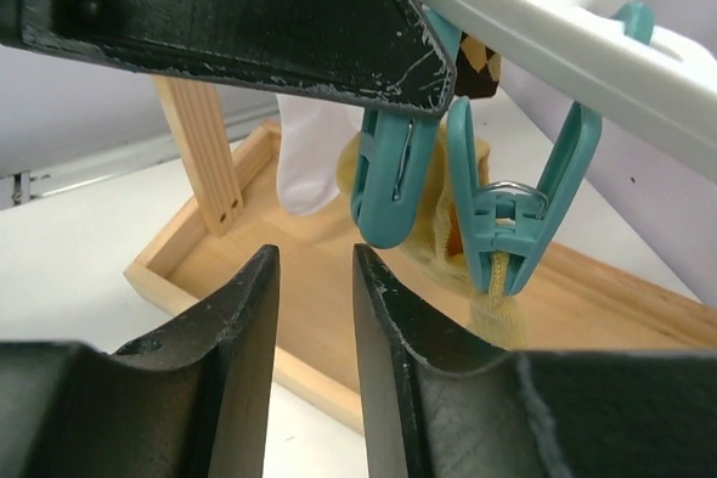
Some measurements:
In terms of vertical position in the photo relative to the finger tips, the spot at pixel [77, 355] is further down.
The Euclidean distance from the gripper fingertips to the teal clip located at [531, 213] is 6.5 cm.
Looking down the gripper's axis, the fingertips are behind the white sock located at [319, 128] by 18.5 cm.
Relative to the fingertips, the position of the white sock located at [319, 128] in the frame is higher.
